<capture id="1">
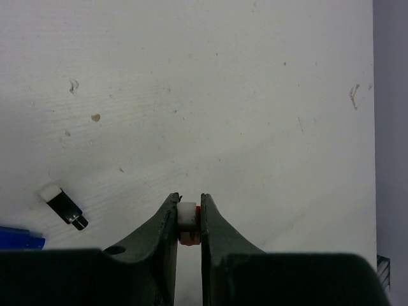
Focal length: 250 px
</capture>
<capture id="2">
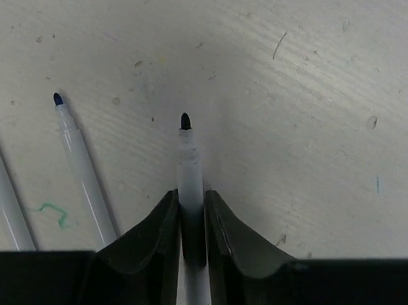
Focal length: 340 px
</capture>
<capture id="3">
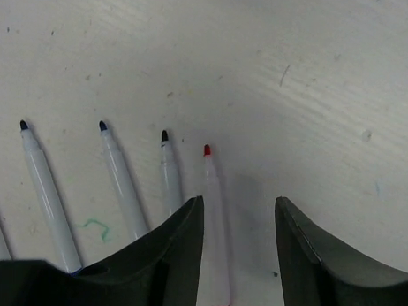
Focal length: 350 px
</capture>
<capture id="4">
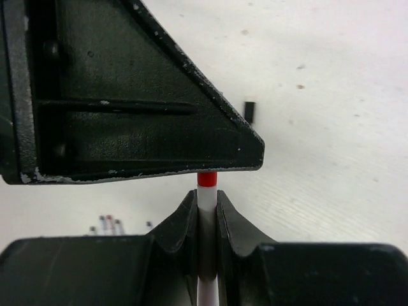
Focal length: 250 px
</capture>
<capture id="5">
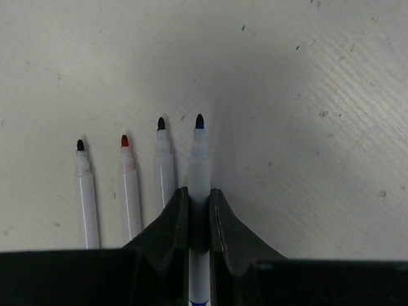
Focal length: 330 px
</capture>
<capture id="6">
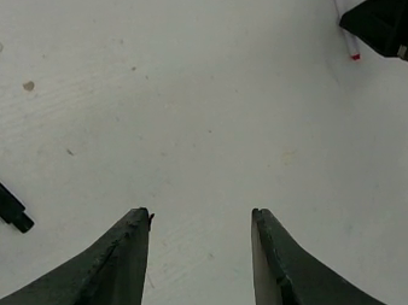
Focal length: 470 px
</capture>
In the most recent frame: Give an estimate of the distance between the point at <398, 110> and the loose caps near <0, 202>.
About 40.5cm
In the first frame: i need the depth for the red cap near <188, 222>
About 11.8cm
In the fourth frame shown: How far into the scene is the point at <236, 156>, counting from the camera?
About 10.1cm
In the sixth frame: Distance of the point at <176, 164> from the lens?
About 34.2cm
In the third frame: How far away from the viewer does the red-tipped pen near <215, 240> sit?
About 18.4cm
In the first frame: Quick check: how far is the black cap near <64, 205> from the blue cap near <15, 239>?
About 3.4cm
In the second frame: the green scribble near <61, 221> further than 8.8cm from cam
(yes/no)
Yes
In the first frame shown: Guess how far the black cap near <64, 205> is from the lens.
About 17.7cm
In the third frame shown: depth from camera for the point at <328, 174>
About 17.0cm
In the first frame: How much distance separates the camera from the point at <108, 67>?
About 19.6cm
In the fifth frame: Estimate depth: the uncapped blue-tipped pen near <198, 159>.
About 14.4cm
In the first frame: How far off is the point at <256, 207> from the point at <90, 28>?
About 25.8cm
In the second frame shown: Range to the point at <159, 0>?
About 13.4cm
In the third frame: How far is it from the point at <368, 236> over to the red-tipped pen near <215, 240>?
About 7.9cm
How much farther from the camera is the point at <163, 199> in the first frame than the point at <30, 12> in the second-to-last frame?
8.1cm
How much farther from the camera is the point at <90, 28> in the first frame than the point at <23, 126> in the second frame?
3.7cm
